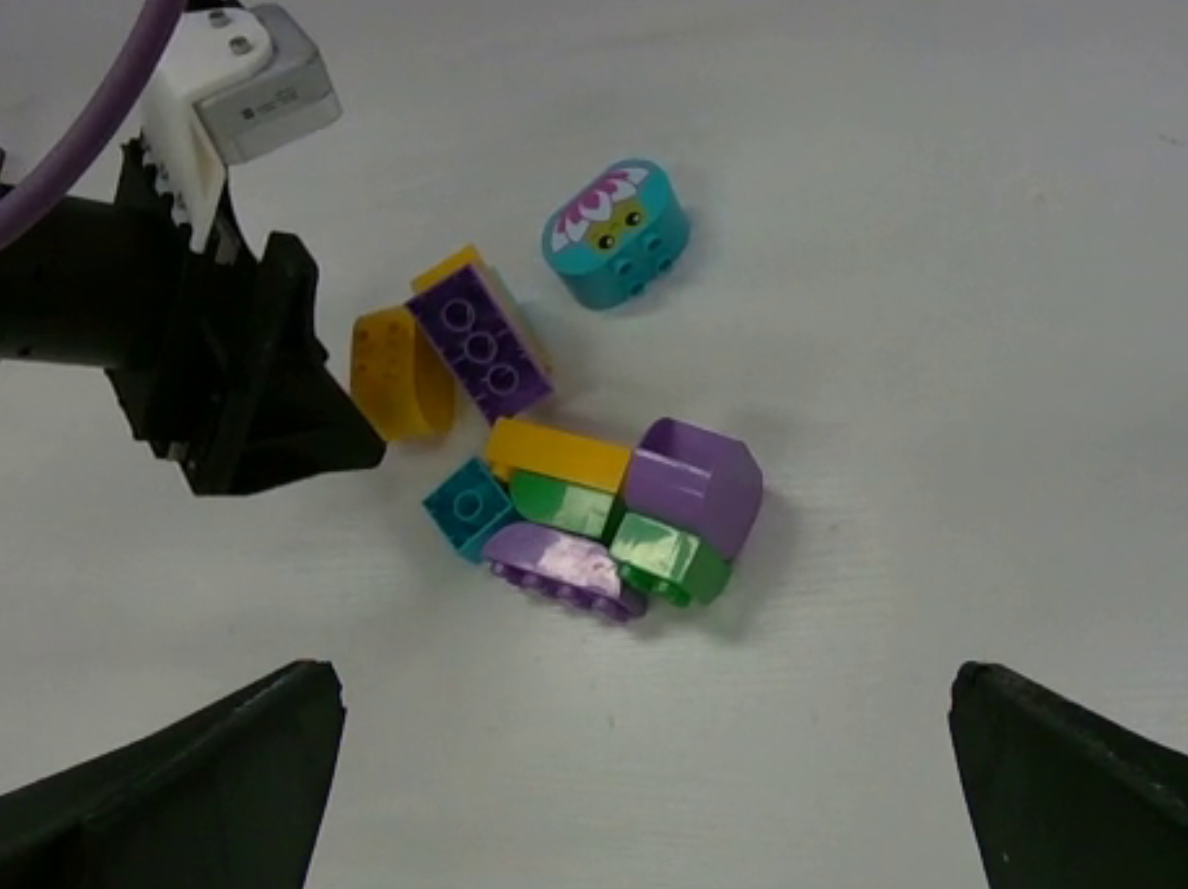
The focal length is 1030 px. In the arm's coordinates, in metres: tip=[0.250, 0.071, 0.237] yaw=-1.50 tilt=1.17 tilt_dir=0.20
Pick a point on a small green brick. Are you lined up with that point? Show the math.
Small green brick: at (667, 563)
Going straight down, the gripper lands at: (846, 785)
Gap right in the picture ≈ -0.053 m
Gap up in the picture ≈ 0.076 m
Picture right, in the arm's axes = (cos(yaw), sin(yaw)) = (cos(-1.50), sin(-1.50)) = (0.071, -0.997)
Picture up, in the arm's axes = (-sin(yaw), cos(yaw)) = (0.997, 0.071)
Move = gap right × picture right + gap up × picture up = -0.053 × (0.071, -0.997) + 0.076 × (0.997, 0.071) = (0.072, 0.058) m
Goal = tip + move = (0.250, 0.071) + (0.072, 0.058) = (0.322, 0.129) m
Length of the move = √(0.072² + 0.058²) = 0.092 m
Lined up (within 0.02 m)? 0.092 ≥ 0.02, so no
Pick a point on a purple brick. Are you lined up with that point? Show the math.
Purple brick: at (460, 317)
Going straight down, the gripper lands at: (846, 785)
Gap right in the picture ≈ -0.139 m
Gap up in the picture ≈ 0.188 m
Picture right, in the arm's axes = (cos(yaw), sin(yaw)) = (cos(-1.50), sin(-1.50)) = (0.071, -0.997)
Picture up, in the arm's axes = (-sin(yaw), cos(yaw)) = (0.997, 0.071)
Move = gap right × picture right + gap up × picture up = -0.139 × (0.071, -0.997) + 0.188 × (0.997, 0.071) = (0.178, 0.152) m
Goal = tip + move = (0.250, 0.071) + (0.178, 0.152) = (0.428, 0.223) m
Length of the move = √(0.178² + 0.152²) = 0.234 m
Lined up (within 0.02 m)? 0.234 ≥ 0.02, so no
